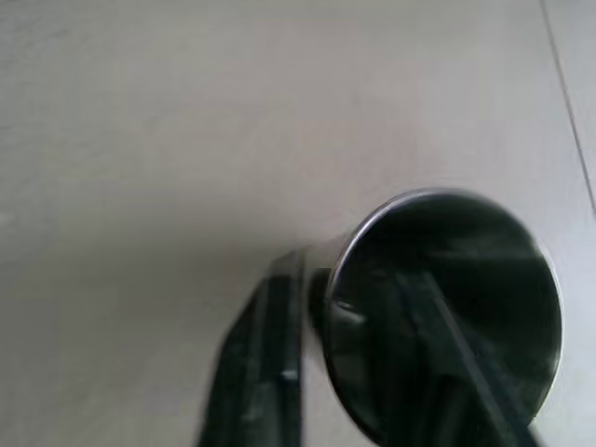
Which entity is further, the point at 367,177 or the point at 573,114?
the point at 573,114

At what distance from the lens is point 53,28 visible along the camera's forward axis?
134mm

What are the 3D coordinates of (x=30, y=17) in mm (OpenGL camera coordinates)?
(-97, 76, -133)

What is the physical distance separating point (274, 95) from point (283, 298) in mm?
112

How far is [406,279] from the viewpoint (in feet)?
0.242

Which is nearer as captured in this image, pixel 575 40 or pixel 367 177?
pixel 367 177

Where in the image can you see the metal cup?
[503,279]

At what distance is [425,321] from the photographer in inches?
2.56

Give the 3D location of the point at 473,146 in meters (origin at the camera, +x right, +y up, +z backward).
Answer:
(0.096, 0.041, -0.192)

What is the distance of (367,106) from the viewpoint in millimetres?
172

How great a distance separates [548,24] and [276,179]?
20.8 centimetres

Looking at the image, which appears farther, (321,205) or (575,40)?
(575,40)

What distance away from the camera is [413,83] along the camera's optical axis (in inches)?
7.17

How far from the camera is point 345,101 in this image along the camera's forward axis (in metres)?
0.168

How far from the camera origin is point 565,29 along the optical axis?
22.8 centimetres

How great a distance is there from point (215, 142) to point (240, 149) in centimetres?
1.1

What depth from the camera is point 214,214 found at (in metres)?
0.142

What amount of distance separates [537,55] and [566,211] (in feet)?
0.318
